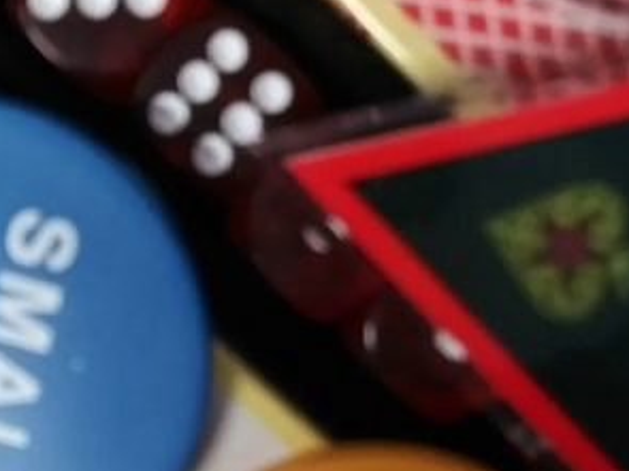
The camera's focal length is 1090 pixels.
### How much is the distance from the surface at (192,148) to the surface at (47,1)?
2.0 cm

### Could you estimate how far the surface at (167,167) is from the camera?
10.8 cm

### The surface at (192,148) is how far from the camera?
10.7 cm

### Find the depth of the surface at (203,297).
10.3 cm

### Checking: how far is the surface at (423,361) from my camera right now?
11.0 cm

